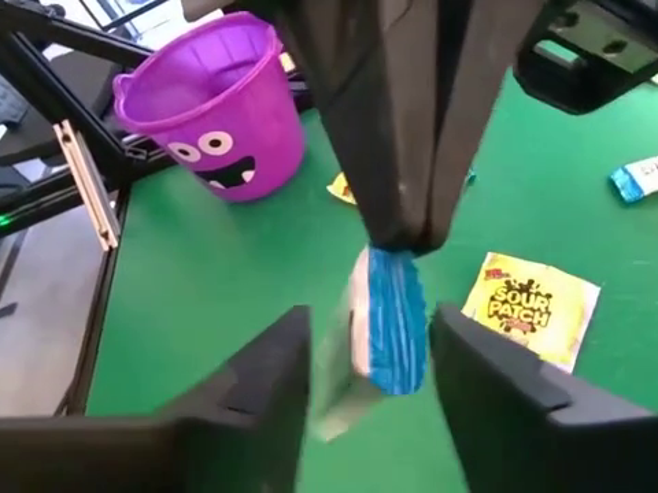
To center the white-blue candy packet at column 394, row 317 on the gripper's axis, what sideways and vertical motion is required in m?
0.001 to the right, 0.013 up
